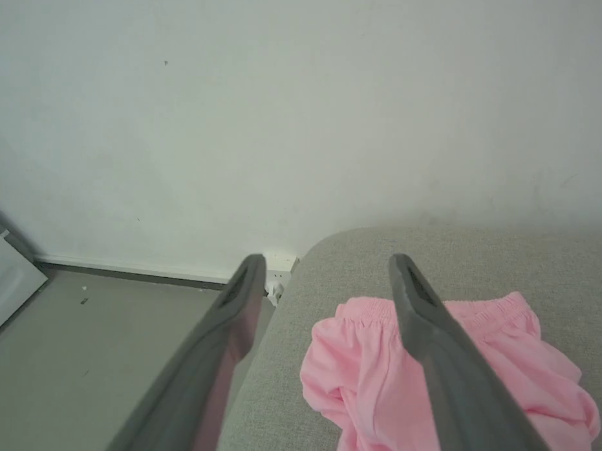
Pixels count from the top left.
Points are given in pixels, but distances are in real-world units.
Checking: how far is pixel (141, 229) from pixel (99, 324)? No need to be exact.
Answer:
33 centimetres
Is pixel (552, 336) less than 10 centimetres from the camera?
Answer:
no
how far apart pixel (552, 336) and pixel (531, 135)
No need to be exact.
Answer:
24 centimetres
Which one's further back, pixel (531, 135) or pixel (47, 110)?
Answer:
pixel (47, 110)
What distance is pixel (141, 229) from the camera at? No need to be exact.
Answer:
88 centimetres
